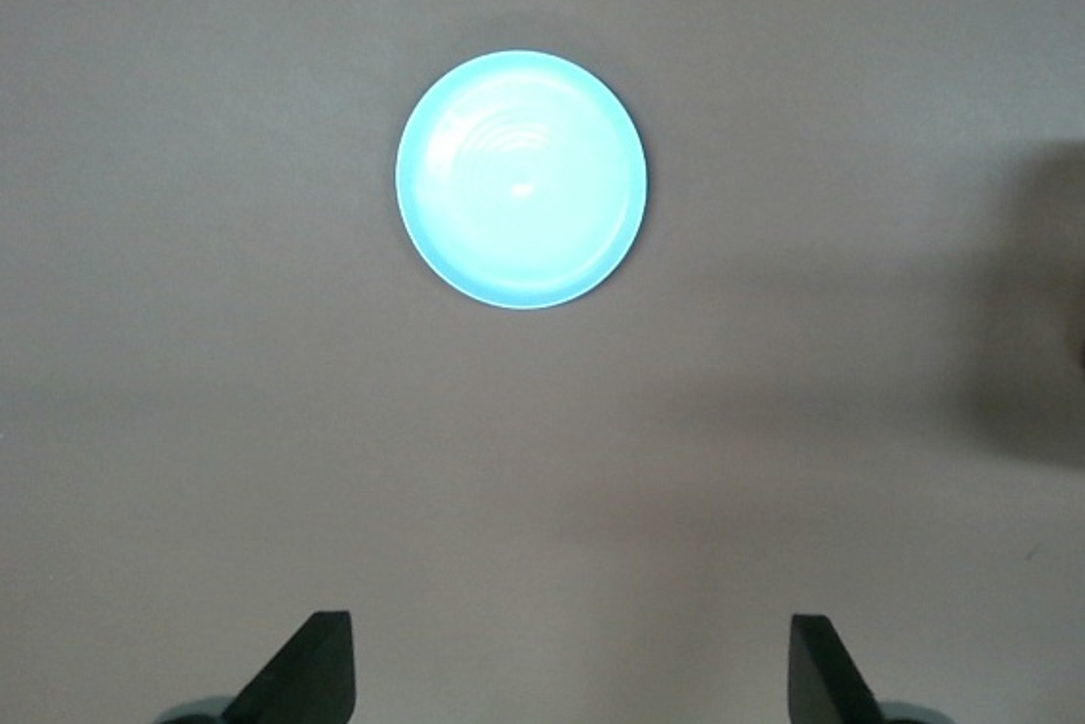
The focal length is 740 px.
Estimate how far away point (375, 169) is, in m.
0.567
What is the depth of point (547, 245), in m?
0.573
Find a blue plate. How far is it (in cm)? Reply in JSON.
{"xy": [522, 178], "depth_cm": 56.1}
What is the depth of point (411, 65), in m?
0.549
